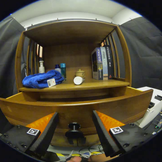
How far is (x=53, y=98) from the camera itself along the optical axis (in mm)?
509

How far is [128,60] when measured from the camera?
29.7 cm

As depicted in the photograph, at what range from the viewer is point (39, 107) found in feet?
0.453

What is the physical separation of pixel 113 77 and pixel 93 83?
21.4 centimetres

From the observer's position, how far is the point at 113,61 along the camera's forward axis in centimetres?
45.5

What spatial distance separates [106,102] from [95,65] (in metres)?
0.418

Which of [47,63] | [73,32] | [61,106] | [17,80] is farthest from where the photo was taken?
[47,63]

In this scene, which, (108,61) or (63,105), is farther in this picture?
(108,61)

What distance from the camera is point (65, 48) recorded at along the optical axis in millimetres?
628

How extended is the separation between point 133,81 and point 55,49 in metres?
1.167

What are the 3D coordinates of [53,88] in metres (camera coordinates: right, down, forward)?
(-0.115, 0.034, 0.298)

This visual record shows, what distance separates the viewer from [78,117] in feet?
0.483

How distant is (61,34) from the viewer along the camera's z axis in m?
0.417

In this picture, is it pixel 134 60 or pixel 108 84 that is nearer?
pixel 108 84

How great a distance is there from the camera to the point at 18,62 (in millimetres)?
280

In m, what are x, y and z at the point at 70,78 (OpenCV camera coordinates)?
(-0.095, -0.023, 0.679)

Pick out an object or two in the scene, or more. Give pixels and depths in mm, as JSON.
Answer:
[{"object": "small lidded jar", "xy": [80, 73], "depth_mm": 572}, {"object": "folded blue towel", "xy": [42, 79], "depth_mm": 282}, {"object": "white pump bottle", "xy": [41, 66], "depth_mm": 520}, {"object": "countertop", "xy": [96, 84], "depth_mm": 341}]

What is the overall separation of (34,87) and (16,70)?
0.515 feet
